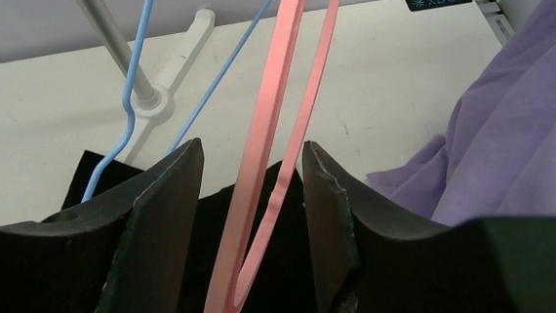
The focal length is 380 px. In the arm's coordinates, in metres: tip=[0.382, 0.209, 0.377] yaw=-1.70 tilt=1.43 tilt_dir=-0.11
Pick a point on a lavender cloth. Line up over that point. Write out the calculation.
Lavender cloth: pixel (506, 156)
Going straight down, the gripper lands at: (291, 276)
Gap right in the image ~ 0.171 m
Gap up in the image ~ 0.055 m
Image right, in the arm's axes = (cos(yaw), sin(yaw)) = (cos(-1.70), sin(-1.70)) = (-0.129, -0.992)
Image up, in the arm's axes = (-sin(yaw), cos(yaw)) = (0.992, -0.129)
Move = gap right * image right + gap up * image up = 0.171 * (-0.129, -0.992) + 0.055 * (0.992, -0.129) = (0.033, -0.177) m
New position = tip + move = (0.382, 0.209) + (0.033, -0.177) = (0.415, 0.032) m
Distance to move = sqrt(0.033**2 + (-0.177)**2) = 0.180 m
Lined up before moving (within 0.02 m)? 0.180 >= 0.02, so no
